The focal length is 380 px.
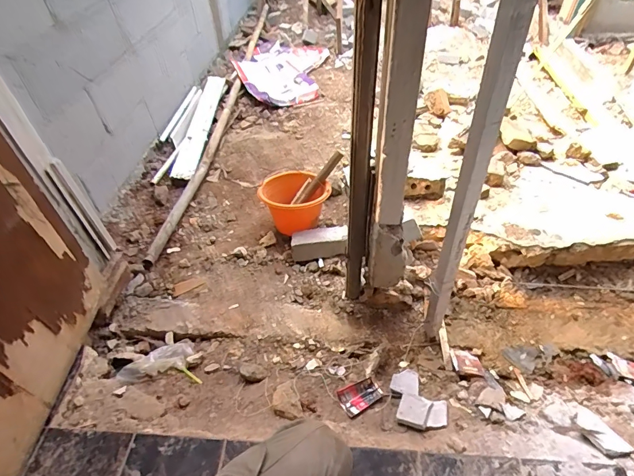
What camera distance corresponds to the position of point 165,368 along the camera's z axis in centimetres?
106.7

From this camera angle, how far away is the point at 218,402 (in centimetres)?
97.8

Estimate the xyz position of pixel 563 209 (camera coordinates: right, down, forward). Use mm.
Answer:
(826, -95, 1287)

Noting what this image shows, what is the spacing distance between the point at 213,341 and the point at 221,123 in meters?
1.158

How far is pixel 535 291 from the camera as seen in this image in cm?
119.7

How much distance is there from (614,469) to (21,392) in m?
1.177

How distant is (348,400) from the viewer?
3.173ft

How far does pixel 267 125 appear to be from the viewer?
2051 millimetres

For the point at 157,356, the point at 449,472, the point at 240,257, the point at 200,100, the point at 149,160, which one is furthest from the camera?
the point at 200,100

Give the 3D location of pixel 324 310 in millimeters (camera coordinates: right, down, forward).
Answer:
(24, 226, 1206)

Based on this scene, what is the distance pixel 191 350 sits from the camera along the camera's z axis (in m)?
1.129

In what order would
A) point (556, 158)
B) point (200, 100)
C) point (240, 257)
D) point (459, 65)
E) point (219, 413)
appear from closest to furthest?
point (219, 413), point (240, 257), point (556, 158), point (200, 100), point (459, 65)

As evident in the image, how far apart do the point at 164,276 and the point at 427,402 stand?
0.916 m

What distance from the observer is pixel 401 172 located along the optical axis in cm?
79.5

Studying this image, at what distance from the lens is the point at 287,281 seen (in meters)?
1.286

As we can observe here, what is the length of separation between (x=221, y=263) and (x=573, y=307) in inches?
44.46

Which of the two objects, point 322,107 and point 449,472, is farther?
point 322,107

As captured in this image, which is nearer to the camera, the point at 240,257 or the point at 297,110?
the point at 240,257

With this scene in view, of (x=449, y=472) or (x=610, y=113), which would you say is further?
(x=610, y=113)

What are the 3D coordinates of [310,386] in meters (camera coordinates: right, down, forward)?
(-0.016, 0.386, 0.999)

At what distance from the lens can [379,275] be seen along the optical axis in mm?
1019

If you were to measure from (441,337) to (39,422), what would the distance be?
99.7 centimetres

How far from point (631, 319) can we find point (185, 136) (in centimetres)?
181.7
